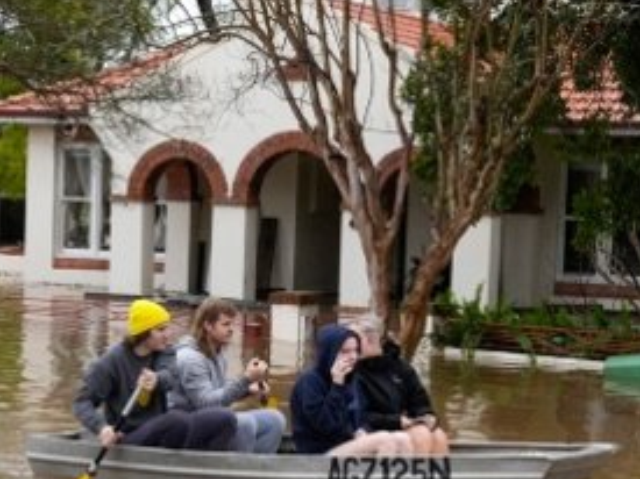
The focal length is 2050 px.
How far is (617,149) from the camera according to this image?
25.6 meters

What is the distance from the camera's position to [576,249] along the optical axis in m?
29.8

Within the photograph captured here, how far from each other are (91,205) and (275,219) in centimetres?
421

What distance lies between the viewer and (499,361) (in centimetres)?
2429

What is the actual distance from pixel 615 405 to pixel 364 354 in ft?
25.5

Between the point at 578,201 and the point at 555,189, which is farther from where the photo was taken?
the point at 555,189

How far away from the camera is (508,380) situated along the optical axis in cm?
2246

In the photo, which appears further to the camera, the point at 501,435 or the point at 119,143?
the point at 119,143

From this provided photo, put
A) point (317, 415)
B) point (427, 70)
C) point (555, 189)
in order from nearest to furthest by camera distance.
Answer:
1. point (317, 415)
2. point (427, 70)
3. point (555, 189)

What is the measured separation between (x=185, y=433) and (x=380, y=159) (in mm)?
17362

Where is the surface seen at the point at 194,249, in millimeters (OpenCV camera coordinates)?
(-2093, 174, 34141)

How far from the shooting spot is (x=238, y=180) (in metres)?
31.8

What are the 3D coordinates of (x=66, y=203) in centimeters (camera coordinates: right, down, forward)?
(-453, -64, 3652)

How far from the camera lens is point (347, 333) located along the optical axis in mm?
12867

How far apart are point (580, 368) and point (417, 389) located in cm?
1083

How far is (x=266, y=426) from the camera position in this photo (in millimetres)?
13471

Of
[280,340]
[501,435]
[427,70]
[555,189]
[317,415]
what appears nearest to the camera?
[317,415]

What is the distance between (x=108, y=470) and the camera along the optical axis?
1334 centimetres

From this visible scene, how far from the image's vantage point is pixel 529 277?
99.5ft

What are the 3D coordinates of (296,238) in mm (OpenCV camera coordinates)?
(-385, -20, 33898)

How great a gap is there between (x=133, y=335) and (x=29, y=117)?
22316mm

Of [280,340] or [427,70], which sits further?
[280,340]

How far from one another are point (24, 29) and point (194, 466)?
49.5 feet
